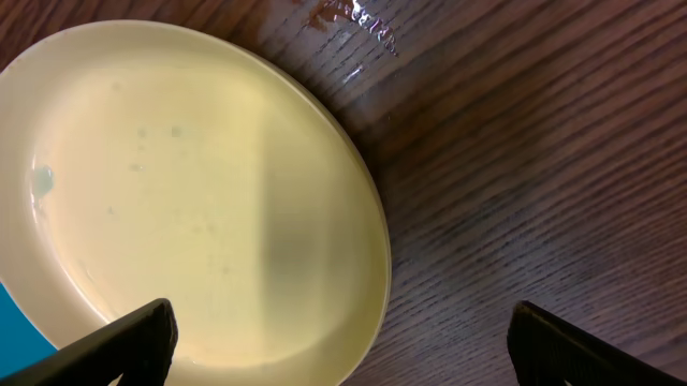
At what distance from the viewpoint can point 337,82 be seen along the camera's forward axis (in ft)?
0.463

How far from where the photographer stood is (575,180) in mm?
137

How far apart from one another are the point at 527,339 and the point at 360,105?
0.099 meters

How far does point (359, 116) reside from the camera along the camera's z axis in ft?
0.471

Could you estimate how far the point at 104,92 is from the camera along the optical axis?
0.146 meters

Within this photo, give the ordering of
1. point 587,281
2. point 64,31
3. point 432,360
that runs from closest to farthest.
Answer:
1. point 64,31
2. point 587,281
3. point 432,360

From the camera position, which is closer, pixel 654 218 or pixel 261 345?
pixel 654 218

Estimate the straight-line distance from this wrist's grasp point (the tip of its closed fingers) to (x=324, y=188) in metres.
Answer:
0.063

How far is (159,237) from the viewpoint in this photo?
0.558 ft

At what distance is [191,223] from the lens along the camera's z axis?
16.5cm

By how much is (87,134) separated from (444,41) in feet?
0.521

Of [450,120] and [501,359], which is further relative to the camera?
[501,359]

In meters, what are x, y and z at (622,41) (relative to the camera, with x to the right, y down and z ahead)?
(0.099, -0.053, 0.121)

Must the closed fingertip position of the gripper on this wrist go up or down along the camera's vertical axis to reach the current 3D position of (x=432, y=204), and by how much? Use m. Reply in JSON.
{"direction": "up", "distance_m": 0.029}

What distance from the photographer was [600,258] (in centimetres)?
14.5

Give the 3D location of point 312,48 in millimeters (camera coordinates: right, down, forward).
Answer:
(-11, -57, 139)

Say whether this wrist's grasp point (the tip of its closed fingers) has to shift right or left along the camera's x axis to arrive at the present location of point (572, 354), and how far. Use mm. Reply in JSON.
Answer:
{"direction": "right", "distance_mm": 47}

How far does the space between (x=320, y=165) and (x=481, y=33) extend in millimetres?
78

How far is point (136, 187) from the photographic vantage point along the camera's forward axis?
0.163 meters

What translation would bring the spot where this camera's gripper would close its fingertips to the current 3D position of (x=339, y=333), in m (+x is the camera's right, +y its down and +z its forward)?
(0.000, 0.032, 0.067)

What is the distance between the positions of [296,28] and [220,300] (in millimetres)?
133

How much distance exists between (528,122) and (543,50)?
0.026 meters

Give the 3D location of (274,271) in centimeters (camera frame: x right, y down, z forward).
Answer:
(-3.1, 3.8, 16.5)

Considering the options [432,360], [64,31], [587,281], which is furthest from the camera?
[432,360]

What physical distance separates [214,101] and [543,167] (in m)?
0.136

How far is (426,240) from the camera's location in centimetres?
15.5

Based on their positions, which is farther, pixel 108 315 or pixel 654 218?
pixel 108 315
